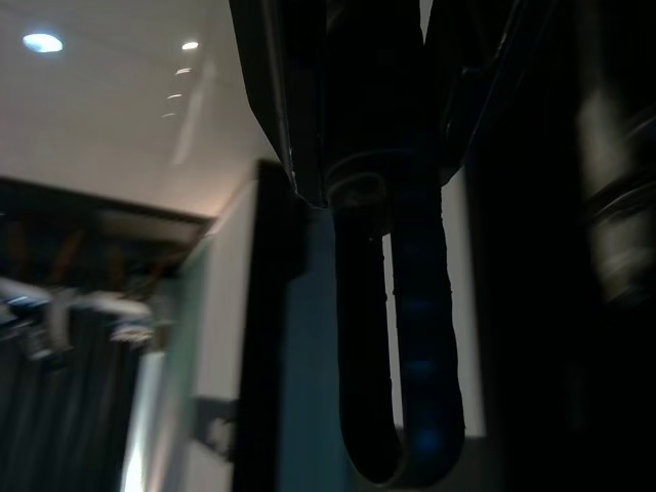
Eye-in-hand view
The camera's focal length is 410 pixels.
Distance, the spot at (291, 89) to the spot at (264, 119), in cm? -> Around 1 cm, point to point.
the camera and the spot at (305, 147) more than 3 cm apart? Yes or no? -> yes
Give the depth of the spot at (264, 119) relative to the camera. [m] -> The depth is 0.07 m.
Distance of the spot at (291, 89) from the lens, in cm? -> 6 cm, roughly.
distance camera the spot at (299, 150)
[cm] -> 7 cm from the camera.
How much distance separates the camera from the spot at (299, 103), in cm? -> It's 7 cm away.
